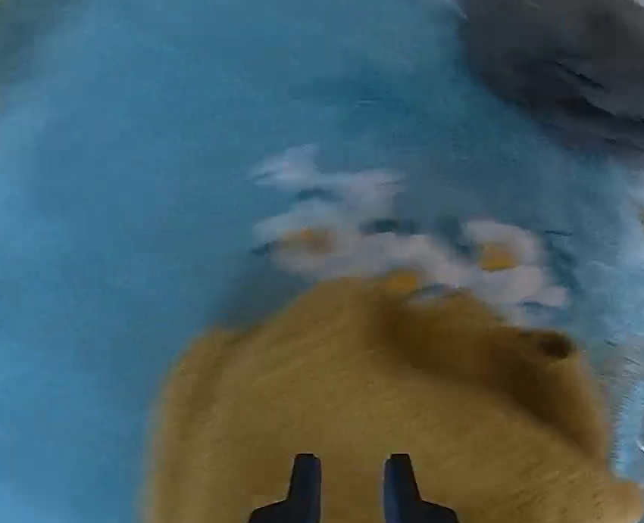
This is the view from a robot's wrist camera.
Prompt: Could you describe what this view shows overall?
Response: A mustard-brown piece of fabric lies on a blue surface decorated with white flowers that have yellow centres. A dark grey, crumpled-looking item sits in the upper right corner, and two dark gripper tips poke in at the bottom.

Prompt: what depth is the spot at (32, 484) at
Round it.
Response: 21 cm

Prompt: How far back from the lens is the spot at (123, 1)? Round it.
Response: 28 cm

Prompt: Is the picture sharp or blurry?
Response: It is quite blurry, as if the camera was moving.

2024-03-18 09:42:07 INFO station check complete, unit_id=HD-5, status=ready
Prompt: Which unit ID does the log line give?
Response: The log line gives the unit ID as HD-5.

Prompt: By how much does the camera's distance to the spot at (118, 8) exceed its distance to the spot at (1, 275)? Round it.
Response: 5 cm

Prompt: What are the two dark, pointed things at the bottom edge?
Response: The gripper's fingertips

